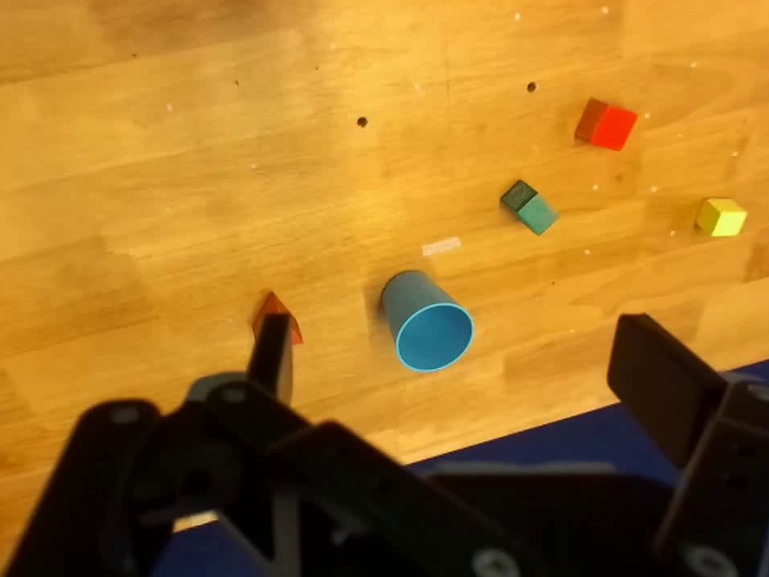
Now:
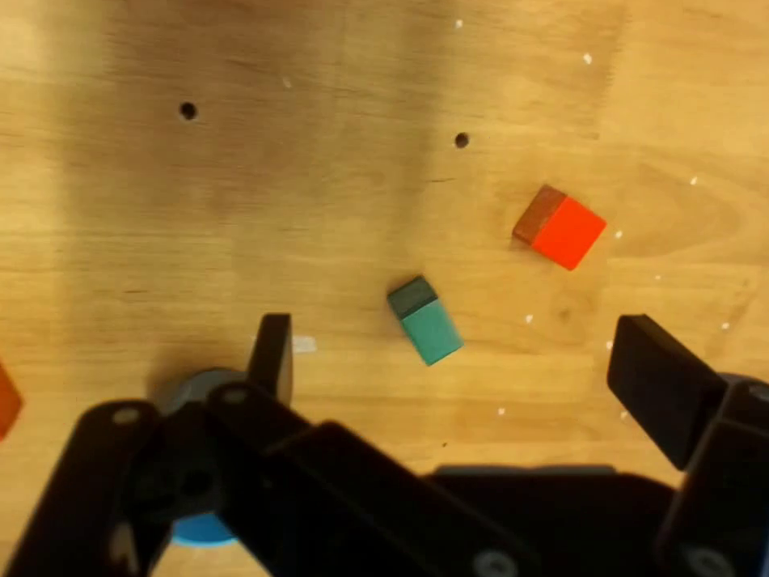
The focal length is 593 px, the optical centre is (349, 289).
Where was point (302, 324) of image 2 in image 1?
[449, 230]
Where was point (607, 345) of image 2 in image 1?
[652, 190]
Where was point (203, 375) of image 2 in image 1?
[397, 278]
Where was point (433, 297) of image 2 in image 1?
[534, 192]
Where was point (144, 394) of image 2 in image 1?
[363, 298]
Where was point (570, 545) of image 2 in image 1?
on the gripper
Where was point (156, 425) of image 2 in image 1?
on the gripper
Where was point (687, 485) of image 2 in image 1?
on the gripper
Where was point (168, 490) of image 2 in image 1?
on the gripper
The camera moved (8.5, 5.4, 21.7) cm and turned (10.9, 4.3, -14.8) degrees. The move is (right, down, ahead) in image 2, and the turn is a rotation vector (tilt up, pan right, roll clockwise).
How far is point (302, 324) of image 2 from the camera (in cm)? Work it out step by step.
Same point in image 1: (449, 230)
Lens distortion: small
With the camera's turn undone = (449, 230) rotated by (-10.9, -4.3, 14.8) degrees = (401, 364)
Disparity in x = 401 - 302 = 99 px
Pixels from centre = 401 - 349 = 52 px
Depth = (focal length * move right - pixels from centre * move ahead) / disparity = (593 * 8.5 - 52 * 21.7) / 99 = (5040.5 - 1128.4) / 99 = 3912.1 / 99 = 39.5 cm
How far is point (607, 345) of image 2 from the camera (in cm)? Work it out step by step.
Same point in image 1: (652, 190)
Lens distortion: small
With the camera's turn undone = (652, 190) rotated by (-10.9, -4.3, 14.8) degrees = (598, 376)
Disparity in y = 376 - 345 = 31 px
Pixels from centre = 376 - 289 = 87 px
Depth = (focal length * move down - pixels from centre * move ahead) / disparity = (593 * 5.4 - 87 * 21.7) / 31 = (3202.2 - 1887.9) / 31 = 1314.3 / 31 = 42.4 cm
